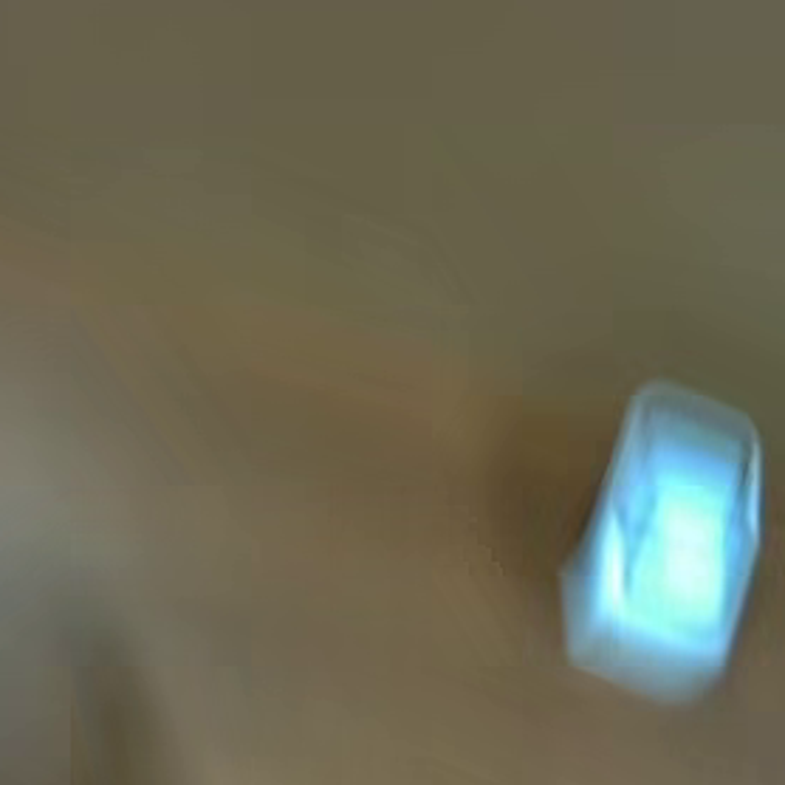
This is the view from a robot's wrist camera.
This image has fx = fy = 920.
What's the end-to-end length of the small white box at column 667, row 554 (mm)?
199 millimetres
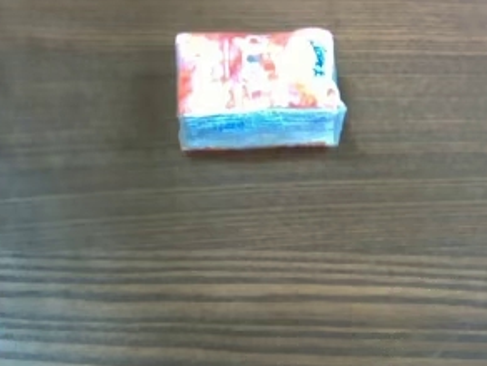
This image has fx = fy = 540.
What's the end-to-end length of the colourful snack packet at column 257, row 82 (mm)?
69 millimetres
